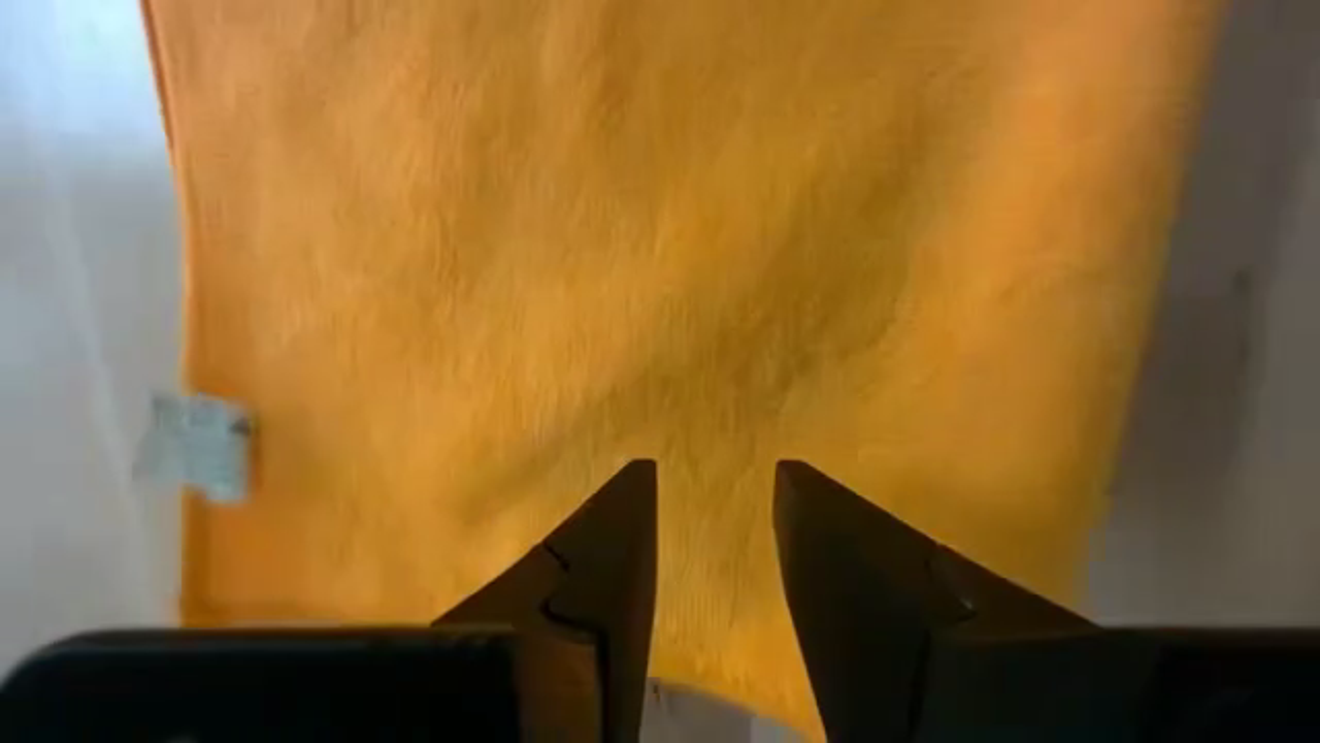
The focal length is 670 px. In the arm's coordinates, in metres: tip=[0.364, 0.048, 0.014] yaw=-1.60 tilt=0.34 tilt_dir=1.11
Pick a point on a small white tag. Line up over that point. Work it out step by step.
Small white tag: at (199, 442)
Going straight down, the gripper lands at: (755, 447)
Error right in the image ≈ -0.146 m
Error up in the image ≈ -0.010 m
Image right, in the arm's axes = (cos(yaw), sin(yaw)) = (cos(-1.60), sin(-1.60)) = (-0.029, -1.000)
Image up, in the arm's axes = (-sin(yaw), cos(yaw)) = (1.000, -0.029)
Move = error right × image right + error up × image up = -0.146 × (-0.029, -1.000) + (-0.010) × (1.000, -0.029) = (-0.006, 0.146) m
New position = tip + move = (0.364, 0.048) + (-0.006, 0.146) = (0.358, 0.194) m
Length of the move = √((-0.006)² + 0.146²) = 0.146 m
Lined up to begin with (within 0.02 m)? 0.146 ≥ 0.02, so no
